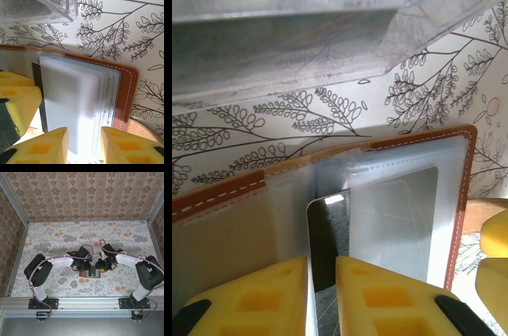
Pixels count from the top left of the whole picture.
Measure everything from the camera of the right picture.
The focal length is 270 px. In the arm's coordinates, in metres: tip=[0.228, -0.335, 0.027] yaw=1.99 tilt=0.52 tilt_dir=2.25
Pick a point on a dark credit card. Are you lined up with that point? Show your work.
Dark credit card: at (326, 238)
Where the gripper would land: (320, 264)
Gap right in the image ~ 0.004 m
Gap up in the image ~ 0.008 m
Image right, in the arm's axes = (cos(yaw), sin(yaw)) = (cos(1.99), sin(1.99)) = (-0.407, 0.913)
Image up, in the arm's axes = (-sin(yaw), cos(yaw)) = (-0.913, -0.407)
Move = gap right * image right + gap up * image up = 0.004 * (-0.407, 0.913) + 0.008 * (-0.913, -0.407) = (-0.009, 0.000) m
Goal = tip + move = (0.228, -0.335) + (-0.009, 0.000) = (0.219, -0.335) m
Distance to move = sqrt((-0.009)**2 + 0.000**2) = 0.009 m
Lined up (within 0.02 m)? 0.009 < 0.02, so yes
